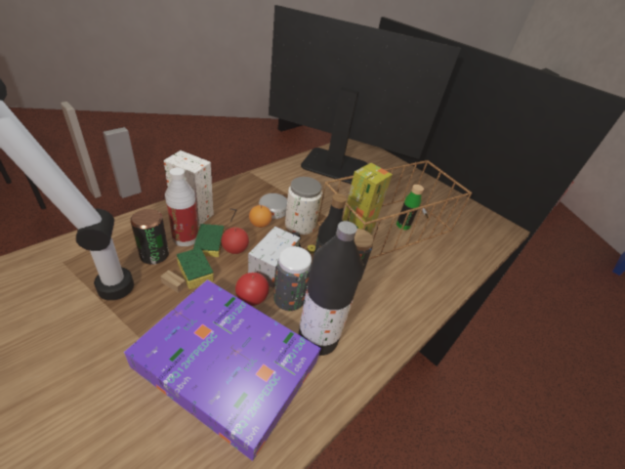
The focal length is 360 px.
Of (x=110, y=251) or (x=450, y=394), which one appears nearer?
(x=110, y=251)

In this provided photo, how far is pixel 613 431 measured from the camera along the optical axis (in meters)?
1.61

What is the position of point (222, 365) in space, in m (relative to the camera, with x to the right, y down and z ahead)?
(-0.159, 0.232, 0.635)

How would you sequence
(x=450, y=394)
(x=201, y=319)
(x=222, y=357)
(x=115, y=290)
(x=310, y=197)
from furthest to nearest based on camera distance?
(x=450, y=394)
(x=310, y=197)
(x=115, y=290)
(x=201, y=319)
(x=222, y=357)

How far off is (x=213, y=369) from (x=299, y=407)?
0.560ft

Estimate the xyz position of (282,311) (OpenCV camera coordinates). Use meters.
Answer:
(-0.067, 0.172, 0.806)

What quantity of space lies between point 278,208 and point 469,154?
26.82 inches

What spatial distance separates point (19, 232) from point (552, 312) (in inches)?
120.60

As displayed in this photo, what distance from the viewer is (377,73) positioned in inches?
41.99

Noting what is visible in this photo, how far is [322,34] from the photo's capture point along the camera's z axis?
105.3 cm

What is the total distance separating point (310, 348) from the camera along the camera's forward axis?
68.4 centimetres

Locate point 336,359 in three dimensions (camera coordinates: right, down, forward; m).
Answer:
(0.049, 0.255, 0.737)

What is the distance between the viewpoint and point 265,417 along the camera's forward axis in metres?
0.58

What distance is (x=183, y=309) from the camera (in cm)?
71.0

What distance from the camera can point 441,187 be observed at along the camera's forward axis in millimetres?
1302

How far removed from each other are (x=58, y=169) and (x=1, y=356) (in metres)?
0.36

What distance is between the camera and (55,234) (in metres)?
2.02

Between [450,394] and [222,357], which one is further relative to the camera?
[450,394]

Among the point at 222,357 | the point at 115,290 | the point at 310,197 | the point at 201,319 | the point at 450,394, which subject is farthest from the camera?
the point at 450,394

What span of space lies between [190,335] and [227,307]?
8.9cm

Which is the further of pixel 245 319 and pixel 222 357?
pixel 245 319

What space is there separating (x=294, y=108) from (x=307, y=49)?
0.19 metres

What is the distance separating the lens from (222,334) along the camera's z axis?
68.0 centimetres
